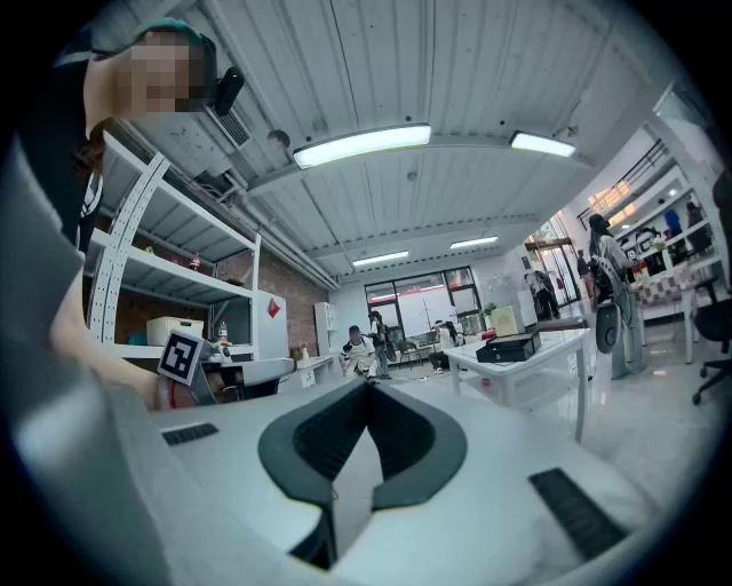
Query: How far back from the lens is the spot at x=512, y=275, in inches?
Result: 175.2 in
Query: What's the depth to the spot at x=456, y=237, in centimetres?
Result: 406.9 cm
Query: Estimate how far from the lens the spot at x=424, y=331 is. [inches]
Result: 188.8 in
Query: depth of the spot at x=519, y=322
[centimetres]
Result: 406.8 cm
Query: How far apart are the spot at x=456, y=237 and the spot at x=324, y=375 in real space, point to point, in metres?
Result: 4.376 m
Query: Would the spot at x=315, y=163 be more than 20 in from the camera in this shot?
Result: Yes
